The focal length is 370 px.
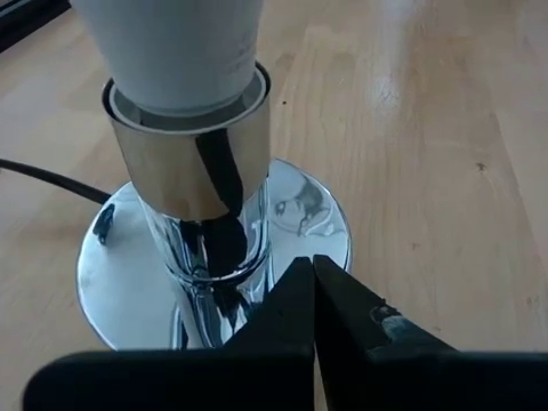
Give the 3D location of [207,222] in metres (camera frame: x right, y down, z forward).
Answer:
(-0.018, 0.004, 0.098)

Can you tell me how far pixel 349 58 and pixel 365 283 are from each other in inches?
7.04

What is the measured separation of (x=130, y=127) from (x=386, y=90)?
19.4 centimetres

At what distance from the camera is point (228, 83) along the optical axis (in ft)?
0.244

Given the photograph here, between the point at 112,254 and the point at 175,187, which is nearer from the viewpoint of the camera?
the point at 175,187

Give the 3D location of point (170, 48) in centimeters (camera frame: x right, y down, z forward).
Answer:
(-1.8, -2.7, 6.4)

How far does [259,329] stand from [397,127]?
0.566 feet

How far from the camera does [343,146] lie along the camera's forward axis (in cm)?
19.6

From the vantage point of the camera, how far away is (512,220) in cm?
16.1

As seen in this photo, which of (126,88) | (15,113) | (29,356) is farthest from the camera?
(15,113)

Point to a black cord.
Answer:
(5, 166)

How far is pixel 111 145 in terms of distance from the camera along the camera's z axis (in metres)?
0.198

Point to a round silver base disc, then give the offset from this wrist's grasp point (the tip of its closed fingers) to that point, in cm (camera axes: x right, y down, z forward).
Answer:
(298, 223), offset (-0.1, -1.3, 4.4)

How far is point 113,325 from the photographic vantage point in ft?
0.419

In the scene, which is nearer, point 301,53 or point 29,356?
point 29,356

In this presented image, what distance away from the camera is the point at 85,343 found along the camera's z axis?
0.127m

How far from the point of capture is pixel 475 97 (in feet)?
0.742

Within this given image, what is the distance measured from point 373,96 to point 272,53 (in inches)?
3.32

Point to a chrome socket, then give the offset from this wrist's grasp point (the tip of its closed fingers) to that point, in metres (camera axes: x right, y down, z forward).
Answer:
(196, 171), offset (-0.029, -0.028, -0.025)

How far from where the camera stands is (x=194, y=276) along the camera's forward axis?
0.120 meters
